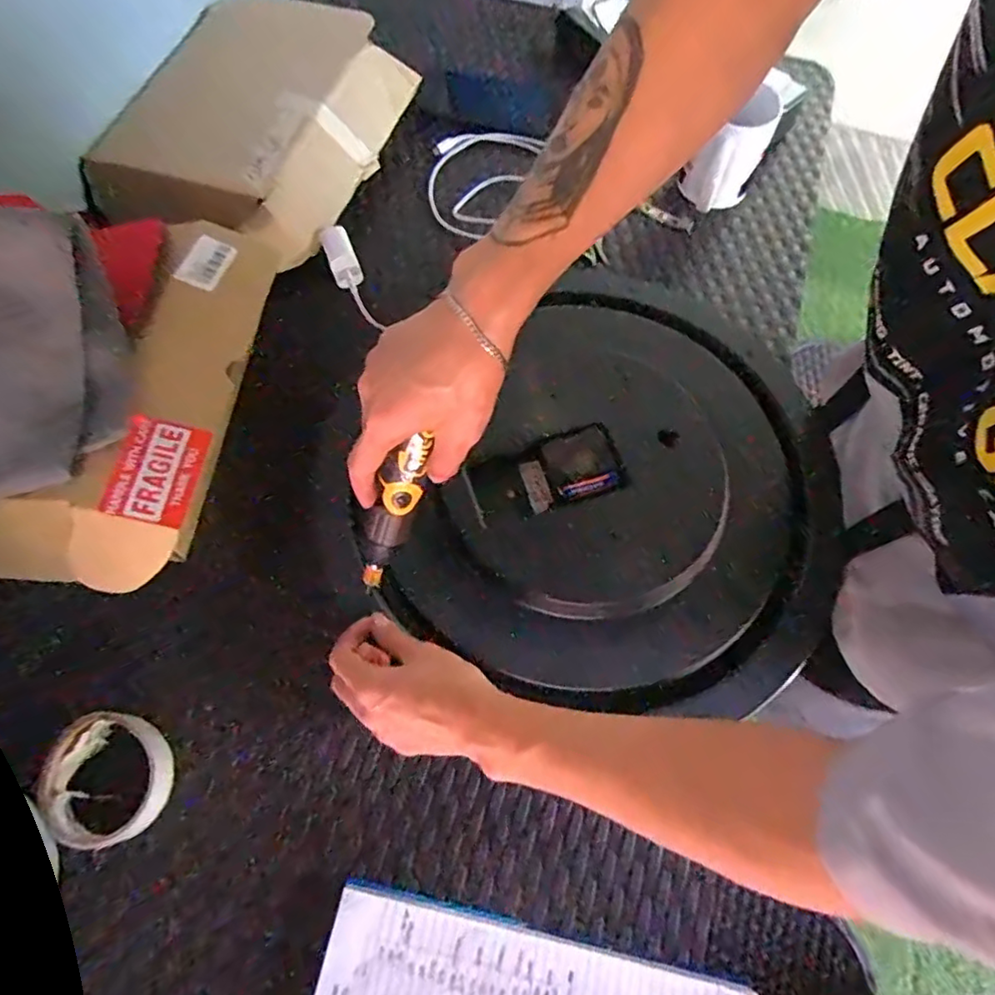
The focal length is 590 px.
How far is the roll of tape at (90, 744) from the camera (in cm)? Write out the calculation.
Edges: (37, 781), (174, 781)
True size ≈ 10.2 cm
Size in the image = 174 - 37 = 137 px
Distance = focal length × true size / size in the image = 590 × 10.2 / 137 = 43.9 cm
